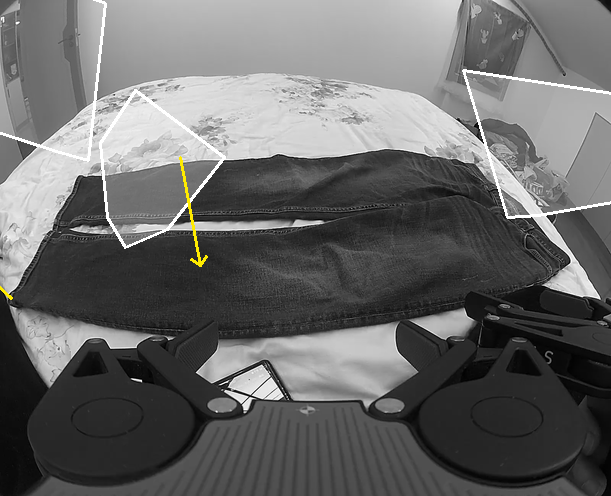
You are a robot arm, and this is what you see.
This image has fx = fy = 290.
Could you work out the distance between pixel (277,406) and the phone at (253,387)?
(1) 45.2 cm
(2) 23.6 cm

(2) 23.6 cm

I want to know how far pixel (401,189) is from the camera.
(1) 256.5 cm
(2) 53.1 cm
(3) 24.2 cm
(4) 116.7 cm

(2) 53.1 cm

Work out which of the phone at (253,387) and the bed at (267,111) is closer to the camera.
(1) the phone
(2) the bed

(1) the phone

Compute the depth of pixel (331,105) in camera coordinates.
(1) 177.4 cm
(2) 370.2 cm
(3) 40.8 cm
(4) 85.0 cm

(4) 85.0 cm

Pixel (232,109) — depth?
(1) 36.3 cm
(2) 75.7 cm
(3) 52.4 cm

(2) 75.7 cm

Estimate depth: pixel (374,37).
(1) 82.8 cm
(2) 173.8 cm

(2) 173.8 cm

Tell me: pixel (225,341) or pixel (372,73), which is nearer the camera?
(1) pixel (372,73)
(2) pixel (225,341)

(2) pixel (225,341)

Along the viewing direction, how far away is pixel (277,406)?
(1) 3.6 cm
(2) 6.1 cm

(2) 6.1 cm

